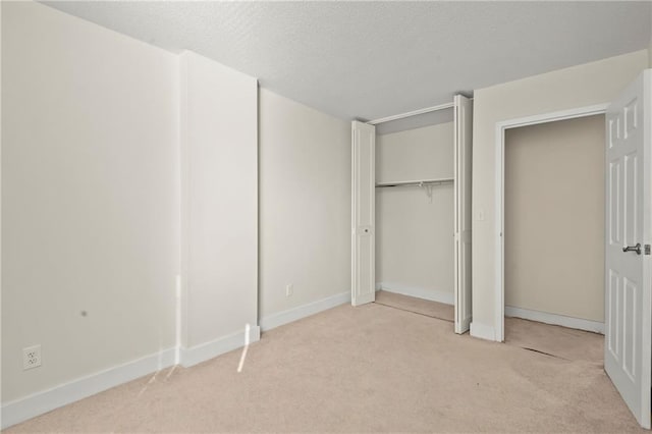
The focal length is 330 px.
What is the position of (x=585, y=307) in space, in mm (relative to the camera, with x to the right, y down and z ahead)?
(2662, 926, 3361)

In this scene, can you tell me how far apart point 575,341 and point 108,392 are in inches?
151

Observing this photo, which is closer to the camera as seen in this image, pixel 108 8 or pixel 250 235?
pixel 108 8

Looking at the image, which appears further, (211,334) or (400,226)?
(400,226)

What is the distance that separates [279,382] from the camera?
2291mm

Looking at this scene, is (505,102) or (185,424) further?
(505,102)

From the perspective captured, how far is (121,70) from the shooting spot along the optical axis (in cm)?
230

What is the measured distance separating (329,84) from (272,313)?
2.37 meters

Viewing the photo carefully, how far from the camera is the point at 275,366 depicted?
8.31ft

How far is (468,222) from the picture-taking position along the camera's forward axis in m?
3.43

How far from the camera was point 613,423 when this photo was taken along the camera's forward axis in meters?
1.84

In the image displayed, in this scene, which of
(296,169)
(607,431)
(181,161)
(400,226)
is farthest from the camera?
(400,226)

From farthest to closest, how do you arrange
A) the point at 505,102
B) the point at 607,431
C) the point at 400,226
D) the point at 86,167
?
the point at 400,226 > the point at 505,102 > the point at 86,167 > the point at 607,431

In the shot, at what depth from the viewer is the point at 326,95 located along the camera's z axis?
135 inches

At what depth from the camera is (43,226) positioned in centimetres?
198

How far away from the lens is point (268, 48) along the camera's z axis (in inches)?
96.4

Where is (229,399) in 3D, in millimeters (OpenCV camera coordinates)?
(-612, 1162, 2080)

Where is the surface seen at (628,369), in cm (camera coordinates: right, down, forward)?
(186, 94, 201)

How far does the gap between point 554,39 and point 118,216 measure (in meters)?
3.30

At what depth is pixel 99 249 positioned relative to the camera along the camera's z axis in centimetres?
220

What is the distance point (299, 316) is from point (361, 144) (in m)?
2.28

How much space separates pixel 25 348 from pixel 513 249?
4.38 meters

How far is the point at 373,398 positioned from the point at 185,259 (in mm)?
1690
